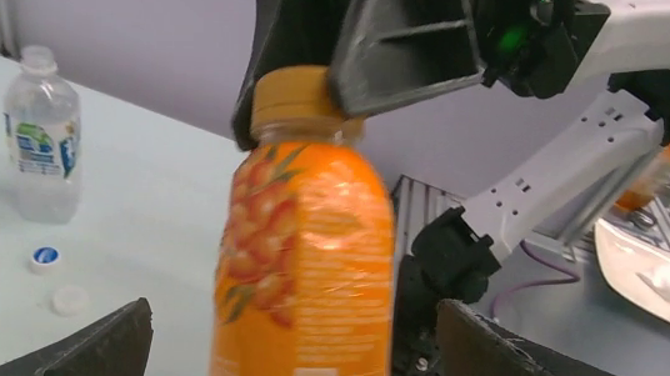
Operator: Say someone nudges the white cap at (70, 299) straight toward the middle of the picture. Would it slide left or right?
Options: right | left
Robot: right
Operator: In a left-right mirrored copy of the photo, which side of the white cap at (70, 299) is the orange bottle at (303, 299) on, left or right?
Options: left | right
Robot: left
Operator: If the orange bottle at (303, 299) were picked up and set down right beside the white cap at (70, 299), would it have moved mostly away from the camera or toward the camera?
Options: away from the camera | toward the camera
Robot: away from the camera
